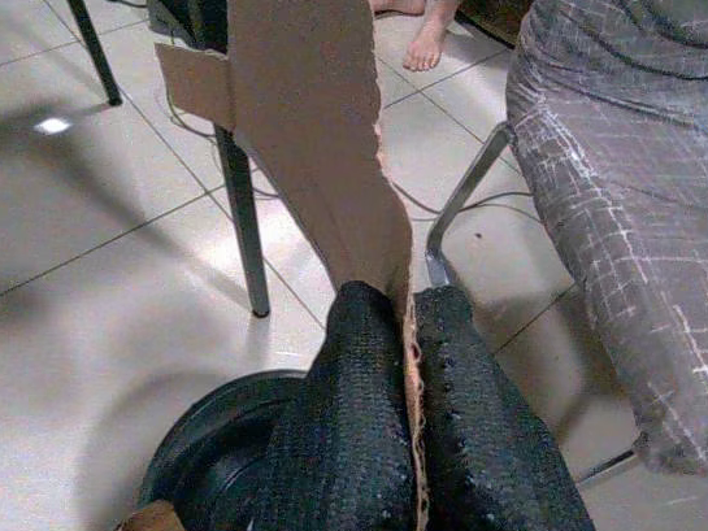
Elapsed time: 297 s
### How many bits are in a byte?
Eight bits

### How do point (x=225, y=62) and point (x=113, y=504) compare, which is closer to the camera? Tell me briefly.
Point (x=225, y=62), by the look of it.

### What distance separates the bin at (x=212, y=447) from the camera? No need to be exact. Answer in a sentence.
I'd say 575 millimeters.

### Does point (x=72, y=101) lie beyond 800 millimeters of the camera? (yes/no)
yes

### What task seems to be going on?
A piece of cardboard is being held and moved, perhaps to be put in the round black container.

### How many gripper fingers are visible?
Two gripper fingers are visible.

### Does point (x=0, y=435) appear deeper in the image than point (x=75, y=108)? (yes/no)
no

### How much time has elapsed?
297 seconds

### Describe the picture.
A black textured gripper holds a torn piece of brown cardboard above a tiled floor, with a round black container below, a chair with a grey patterned cover to the right, and bare feet in the background.

